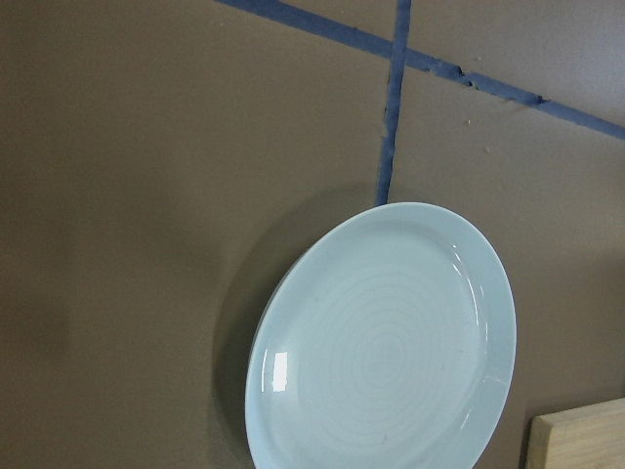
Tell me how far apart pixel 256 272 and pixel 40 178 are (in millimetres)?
101

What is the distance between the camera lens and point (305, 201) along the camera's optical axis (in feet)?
0.779

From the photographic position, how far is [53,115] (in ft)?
0.589

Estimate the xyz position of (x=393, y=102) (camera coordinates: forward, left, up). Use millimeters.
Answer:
(259, -46, 77)

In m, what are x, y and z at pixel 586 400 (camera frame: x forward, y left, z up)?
(0.384, -0.232, -0.138)

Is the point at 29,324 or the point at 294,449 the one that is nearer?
the point at 29,324

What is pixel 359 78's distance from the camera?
24.7 cm

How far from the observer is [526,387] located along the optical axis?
34.3 centimetres

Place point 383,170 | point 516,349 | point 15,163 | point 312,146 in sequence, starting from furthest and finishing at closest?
point 516,349 > point 383,170 > point 312,146 > point 15,163

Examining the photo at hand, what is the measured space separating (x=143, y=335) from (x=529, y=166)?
27.5cm

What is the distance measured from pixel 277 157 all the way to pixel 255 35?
0.058 m

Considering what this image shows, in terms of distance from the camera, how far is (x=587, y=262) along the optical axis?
0.367m

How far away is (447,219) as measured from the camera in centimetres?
26.6

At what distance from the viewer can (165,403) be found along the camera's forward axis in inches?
8.32

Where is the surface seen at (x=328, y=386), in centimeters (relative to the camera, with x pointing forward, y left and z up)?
(25.1, -0.9, -8.2)

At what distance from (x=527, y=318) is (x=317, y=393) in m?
0.181

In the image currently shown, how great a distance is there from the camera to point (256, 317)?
23.0 cm

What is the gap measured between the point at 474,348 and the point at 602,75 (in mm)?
239

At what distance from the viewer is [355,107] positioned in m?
0.248

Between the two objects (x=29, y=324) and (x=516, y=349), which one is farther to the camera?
(x=516, y=349)

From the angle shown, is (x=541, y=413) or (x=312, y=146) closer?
(x=312, y=146)

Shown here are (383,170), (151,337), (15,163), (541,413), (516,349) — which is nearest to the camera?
(15,163)

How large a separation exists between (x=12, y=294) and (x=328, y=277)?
142 millimetres
